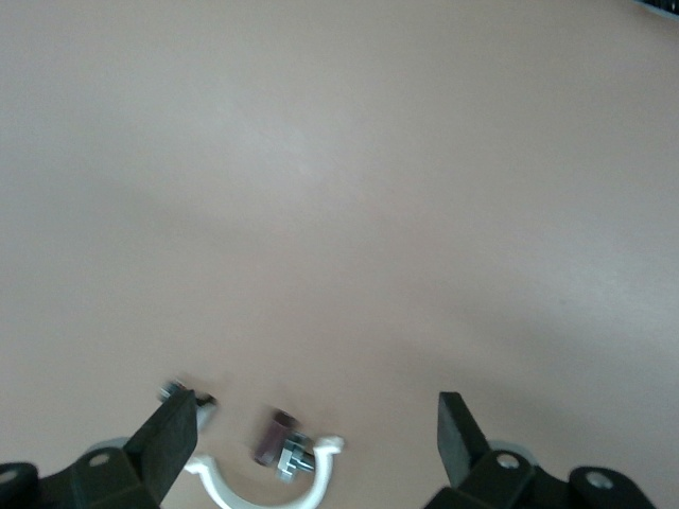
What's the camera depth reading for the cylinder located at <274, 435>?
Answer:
approximately 490 mm
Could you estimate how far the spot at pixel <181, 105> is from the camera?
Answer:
approximately 493 mm
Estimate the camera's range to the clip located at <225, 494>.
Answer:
approximately 517 mm
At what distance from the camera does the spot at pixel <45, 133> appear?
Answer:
approximately 520 mm
